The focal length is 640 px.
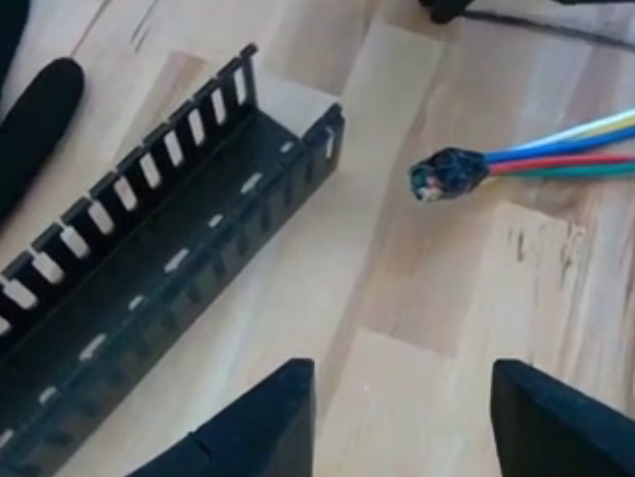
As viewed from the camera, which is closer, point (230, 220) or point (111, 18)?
point (230, 220)

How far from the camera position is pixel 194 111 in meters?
0.287

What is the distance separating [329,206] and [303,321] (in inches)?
2.27

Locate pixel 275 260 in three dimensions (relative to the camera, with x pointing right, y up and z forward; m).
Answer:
(-0.019, -0.010, 0.293)

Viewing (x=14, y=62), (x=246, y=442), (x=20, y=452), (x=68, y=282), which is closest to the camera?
(x=246, y=442)

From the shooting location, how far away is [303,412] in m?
0.082

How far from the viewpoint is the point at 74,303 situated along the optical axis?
27.4 cm

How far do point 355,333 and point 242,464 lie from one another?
21.4cm

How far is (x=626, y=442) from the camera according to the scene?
70mm

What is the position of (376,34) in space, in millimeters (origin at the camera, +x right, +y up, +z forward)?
(32, 108, 349)

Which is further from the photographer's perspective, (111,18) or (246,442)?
(111,18)

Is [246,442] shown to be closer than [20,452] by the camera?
Yes

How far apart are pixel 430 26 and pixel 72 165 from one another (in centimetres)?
19.9

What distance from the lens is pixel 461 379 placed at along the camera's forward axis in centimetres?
27.2

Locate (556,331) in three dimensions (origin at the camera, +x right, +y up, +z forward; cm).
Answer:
(10.8, -4.2, 28.2)

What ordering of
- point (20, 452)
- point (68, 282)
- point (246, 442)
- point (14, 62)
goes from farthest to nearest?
1. point (14, 62)
2. point (68, 282)
3. point (20, 452)
4. point (246, 442)

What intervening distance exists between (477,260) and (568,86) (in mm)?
117

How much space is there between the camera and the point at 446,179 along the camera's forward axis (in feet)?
0.850

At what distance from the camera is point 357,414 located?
26.5 cm

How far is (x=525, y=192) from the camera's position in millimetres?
311

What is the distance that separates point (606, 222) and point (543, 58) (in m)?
0.100

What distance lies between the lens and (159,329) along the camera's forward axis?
0.247 meters

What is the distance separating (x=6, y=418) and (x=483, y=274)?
0.211 meters
